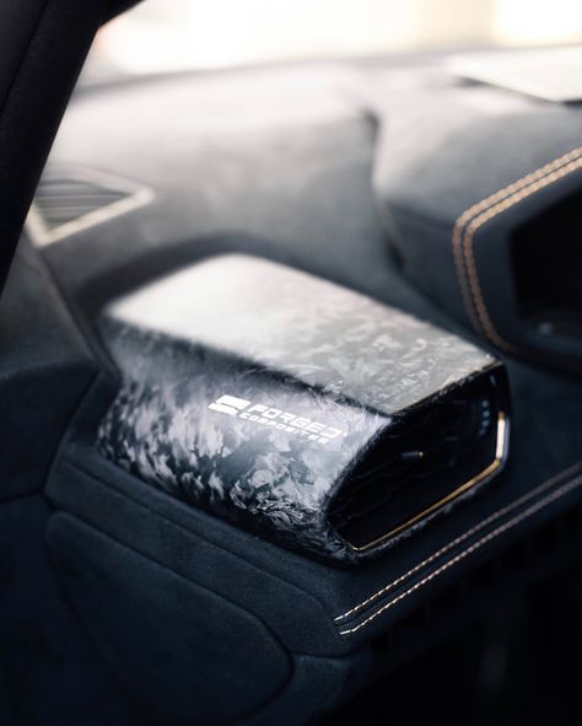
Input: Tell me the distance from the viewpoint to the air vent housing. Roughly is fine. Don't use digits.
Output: Sixty-nine centimetres.
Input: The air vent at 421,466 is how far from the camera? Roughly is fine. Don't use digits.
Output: Seventy-three centimetres.
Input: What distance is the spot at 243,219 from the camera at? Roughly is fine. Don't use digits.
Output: Eighty-seven centimetres.
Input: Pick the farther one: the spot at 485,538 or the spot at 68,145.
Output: The spot at 68,145.
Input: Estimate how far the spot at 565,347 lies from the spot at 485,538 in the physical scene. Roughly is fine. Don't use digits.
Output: Twelve centimetres.
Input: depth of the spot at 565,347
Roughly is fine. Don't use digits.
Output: Eighty centimetres.
